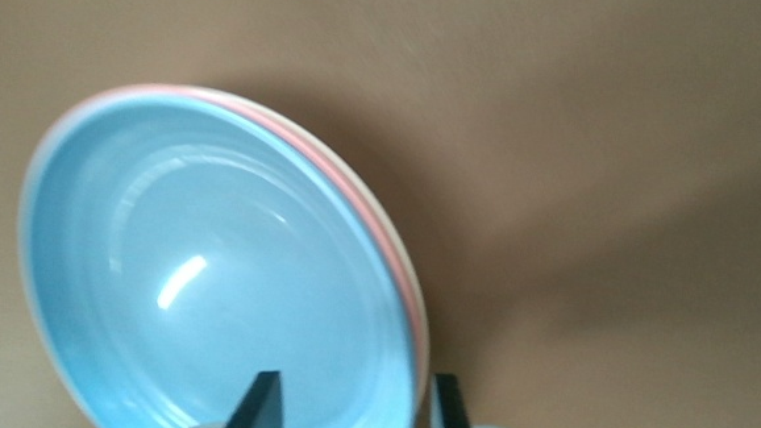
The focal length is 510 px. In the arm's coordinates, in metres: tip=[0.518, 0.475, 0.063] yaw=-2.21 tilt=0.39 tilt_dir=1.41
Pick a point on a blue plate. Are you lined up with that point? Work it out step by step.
Blue plate: pixel (195, 260)
Spot straight below the gripper: (397, 343)
Gap right in the image ≈ -0.099 m
Gap up in the image ≈ 0.020 m
Image right, in the arm's axes = (cos(yaw), sin(yaw)) = (cos(-2.21), sin(-2.21)) = (-0.597, -0.803)
Image up, in the arm's axes = (-sin(yaw), cos(yaw)) = (0.803, -0.597)
Move = gap right × image right + gap up × image up = -0.099 × (-0.597, -0.803) + 0.020 × (0.803, -0.597) = (0.075, 0.068) m
Target = tip + move = (0.518, 0.475) + (0.075, 0.068) = (0.593, 0.543) m
Length of the move = √(0.075² + 0.068²) = 0.101 m
Lined up (within 0.02 m)? 0.101 ≥ 0.02, so no
